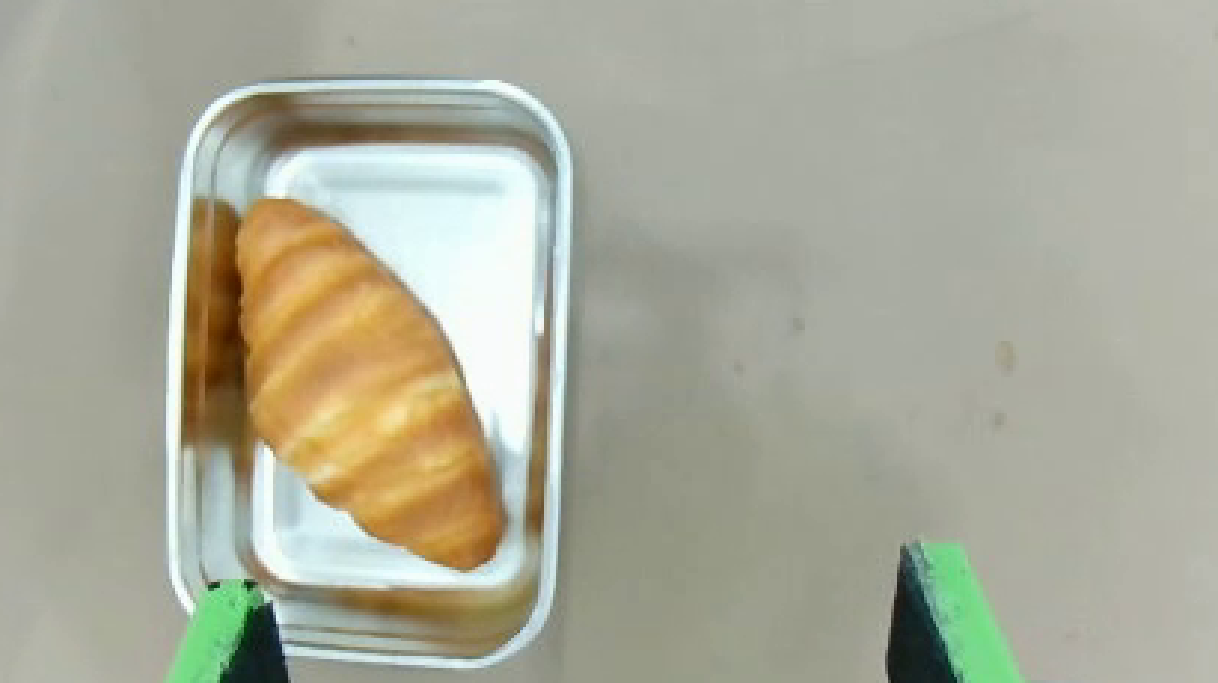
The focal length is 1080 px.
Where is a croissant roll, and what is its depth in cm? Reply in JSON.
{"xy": [352, 378], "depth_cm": 34.7}
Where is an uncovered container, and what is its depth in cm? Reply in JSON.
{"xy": [444, 170], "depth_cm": 38.4}
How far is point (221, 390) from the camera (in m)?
0.368
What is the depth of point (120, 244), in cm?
39.3
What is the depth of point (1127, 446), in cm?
37.6
